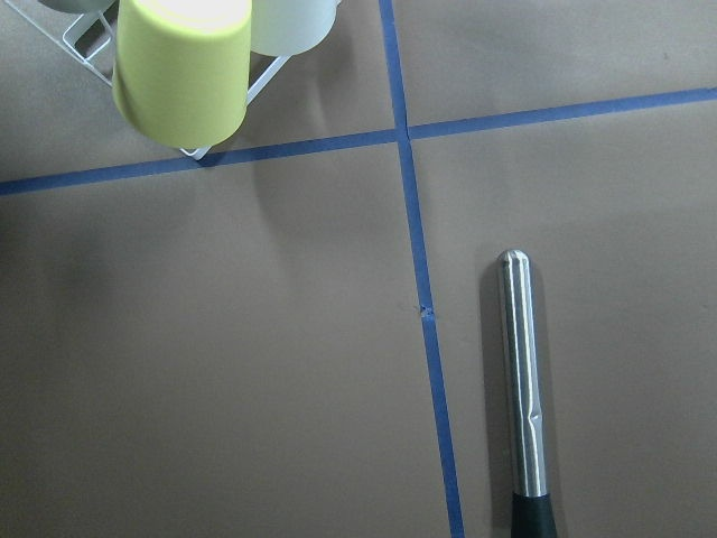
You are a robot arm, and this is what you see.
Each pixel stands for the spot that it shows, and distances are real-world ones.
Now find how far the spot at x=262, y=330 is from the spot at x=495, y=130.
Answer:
About 0.228 m
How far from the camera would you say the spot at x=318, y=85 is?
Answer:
About 0.389 m
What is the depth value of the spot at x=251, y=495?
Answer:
About 0.383 m
